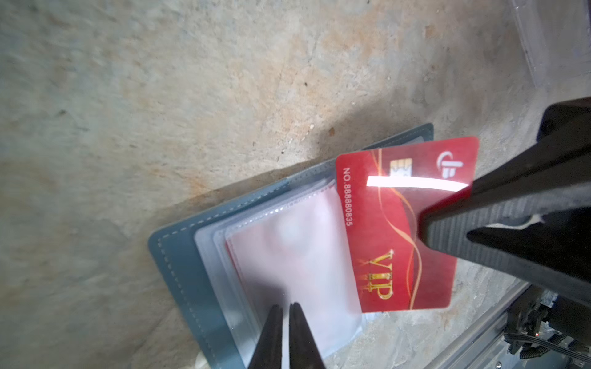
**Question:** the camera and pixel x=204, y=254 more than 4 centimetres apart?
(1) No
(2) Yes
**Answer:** 2

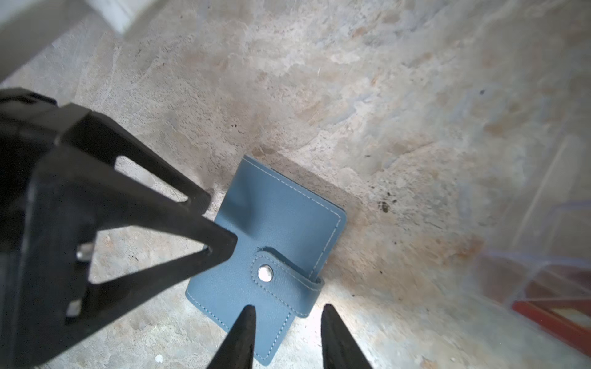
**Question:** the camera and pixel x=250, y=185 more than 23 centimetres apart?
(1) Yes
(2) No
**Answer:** 2

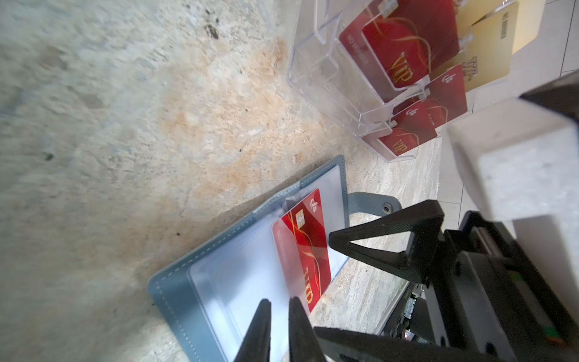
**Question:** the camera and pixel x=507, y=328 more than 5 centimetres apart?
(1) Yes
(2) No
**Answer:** 1

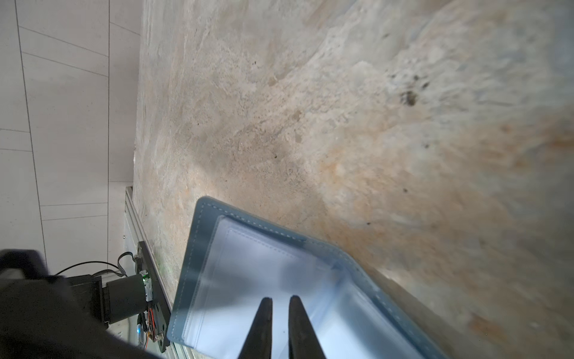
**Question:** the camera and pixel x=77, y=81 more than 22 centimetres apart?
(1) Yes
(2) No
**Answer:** 1

